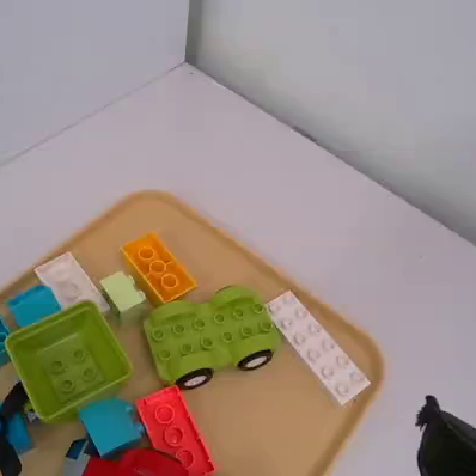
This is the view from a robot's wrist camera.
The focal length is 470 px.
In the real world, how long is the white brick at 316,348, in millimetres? 96 mm
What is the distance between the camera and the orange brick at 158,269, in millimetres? 379 mm
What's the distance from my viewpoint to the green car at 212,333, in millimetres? 348 mm
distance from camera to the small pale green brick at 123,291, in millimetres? 348 mm
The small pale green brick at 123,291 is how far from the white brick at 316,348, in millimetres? 155 mm
